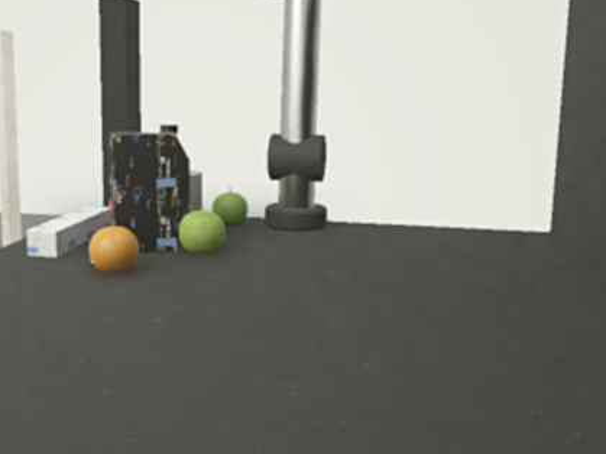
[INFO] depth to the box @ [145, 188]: 1005 mm
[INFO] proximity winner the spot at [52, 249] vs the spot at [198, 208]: the spot at [52, 249]
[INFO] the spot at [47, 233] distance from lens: 972 mm
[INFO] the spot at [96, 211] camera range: 1133 mm
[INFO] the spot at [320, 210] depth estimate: 1228 mm
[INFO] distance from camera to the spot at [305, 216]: 1210 mm
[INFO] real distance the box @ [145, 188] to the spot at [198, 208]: 231 mm
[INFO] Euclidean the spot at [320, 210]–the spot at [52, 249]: 465 mm
